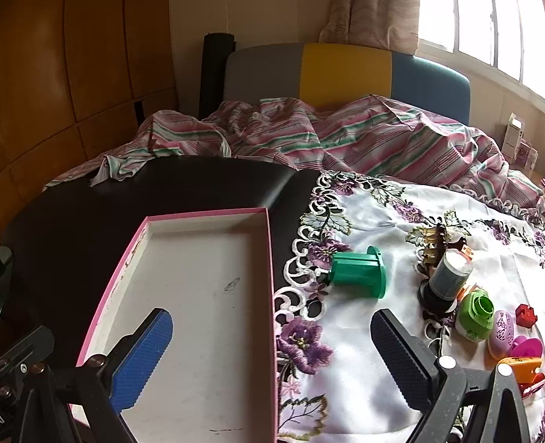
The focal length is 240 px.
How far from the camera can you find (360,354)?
0.642 ft

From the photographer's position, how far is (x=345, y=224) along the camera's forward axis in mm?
362

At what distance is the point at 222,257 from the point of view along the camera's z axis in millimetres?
304

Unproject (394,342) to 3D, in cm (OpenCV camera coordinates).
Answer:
(4.8, 4.7, 7.8)

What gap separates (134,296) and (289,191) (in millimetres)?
315

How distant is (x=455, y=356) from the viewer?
6.96 inches

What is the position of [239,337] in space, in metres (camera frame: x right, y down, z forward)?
(-0.032, 0.112, 0.213)

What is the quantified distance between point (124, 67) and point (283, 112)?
914 millimetres

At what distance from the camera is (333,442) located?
126 millimetres

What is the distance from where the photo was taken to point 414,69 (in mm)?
723

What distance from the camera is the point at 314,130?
2.481ft

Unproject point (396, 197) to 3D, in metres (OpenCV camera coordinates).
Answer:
(0.244, -0.051, 0.432)

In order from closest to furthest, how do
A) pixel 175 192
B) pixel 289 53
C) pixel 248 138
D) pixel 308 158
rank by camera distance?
pixel 175 192, pixel 308 158, pixel 248 138, pixel 289 53

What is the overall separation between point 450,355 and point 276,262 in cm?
24.1

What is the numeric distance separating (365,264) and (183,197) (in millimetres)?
354

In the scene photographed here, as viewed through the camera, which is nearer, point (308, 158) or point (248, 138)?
point (308, 158)

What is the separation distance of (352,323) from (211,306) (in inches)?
5.96

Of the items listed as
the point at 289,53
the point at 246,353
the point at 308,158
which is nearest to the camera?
the point at 246,353

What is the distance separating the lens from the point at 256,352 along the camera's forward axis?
200 mm

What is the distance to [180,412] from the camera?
0.147m

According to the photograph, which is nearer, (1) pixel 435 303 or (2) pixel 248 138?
(1) pixel 435 303

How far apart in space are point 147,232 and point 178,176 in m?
0.233

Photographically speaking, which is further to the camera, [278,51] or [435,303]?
[278,51]
